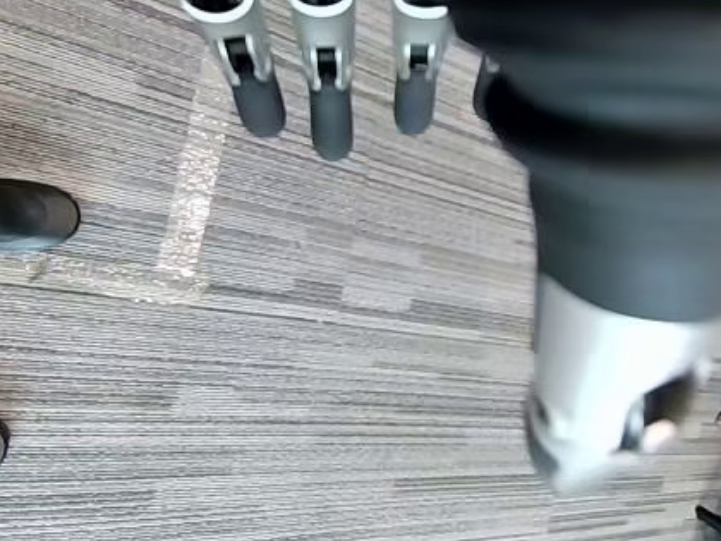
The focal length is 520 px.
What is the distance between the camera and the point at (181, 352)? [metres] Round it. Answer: Approx. 0.58 metres.
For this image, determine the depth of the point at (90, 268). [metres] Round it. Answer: Approx. 0.53 metres.
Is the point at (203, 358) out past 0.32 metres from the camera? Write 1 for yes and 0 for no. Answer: 1
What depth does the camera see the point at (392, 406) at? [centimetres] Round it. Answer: Approx. 72 centimetres.
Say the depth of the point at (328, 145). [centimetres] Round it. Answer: Approx. 16 centimetres.
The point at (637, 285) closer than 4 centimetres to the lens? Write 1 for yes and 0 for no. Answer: 0
